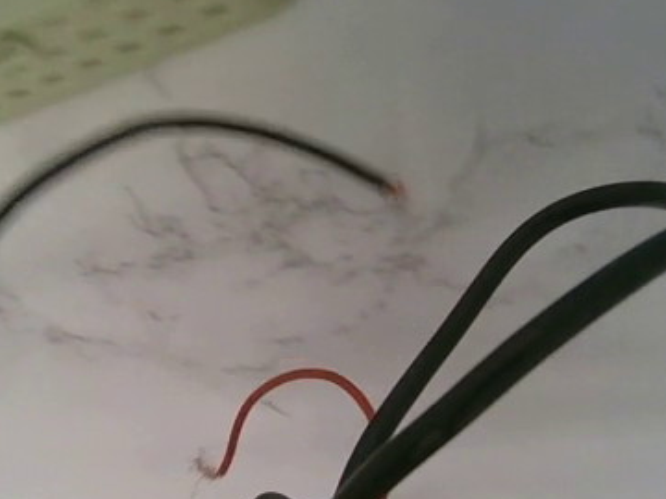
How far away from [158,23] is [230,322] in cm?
9.0

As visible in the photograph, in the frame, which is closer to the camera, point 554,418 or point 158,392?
point 554,418

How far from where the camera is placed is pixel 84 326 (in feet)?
0.811

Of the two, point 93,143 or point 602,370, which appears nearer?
point 602,370

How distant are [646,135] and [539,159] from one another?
2.5 centimetres

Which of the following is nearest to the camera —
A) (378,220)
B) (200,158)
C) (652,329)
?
(652,329)

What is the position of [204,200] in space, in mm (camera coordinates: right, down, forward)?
(-41, -15, 231)

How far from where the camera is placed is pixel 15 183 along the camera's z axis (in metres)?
0.259

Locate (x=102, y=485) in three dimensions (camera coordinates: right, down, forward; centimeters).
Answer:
(-8.1, 8.3, 24.4)

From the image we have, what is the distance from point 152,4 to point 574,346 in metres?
0.138

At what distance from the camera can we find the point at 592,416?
19.0 cm

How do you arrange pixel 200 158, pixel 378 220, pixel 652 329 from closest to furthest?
pixel 652 329 < pixel 378 220 < pixel 200 158

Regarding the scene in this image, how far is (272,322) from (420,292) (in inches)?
1.82

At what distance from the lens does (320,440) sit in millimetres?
215

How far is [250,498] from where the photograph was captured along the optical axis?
0.223 meters

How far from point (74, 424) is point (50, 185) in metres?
0.086

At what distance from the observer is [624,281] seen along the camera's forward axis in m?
0.067

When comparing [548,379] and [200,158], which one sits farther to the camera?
[200,158]

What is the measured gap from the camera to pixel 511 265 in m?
0.194

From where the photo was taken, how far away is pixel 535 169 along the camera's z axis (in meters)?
0.196

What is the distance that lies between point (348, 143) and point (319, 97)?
0.017 m

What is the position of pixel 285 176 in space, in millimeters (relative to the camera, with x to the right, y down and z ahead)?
(-14, -22, 221)

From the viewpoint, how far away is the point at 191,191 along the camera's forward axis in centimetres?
23.2
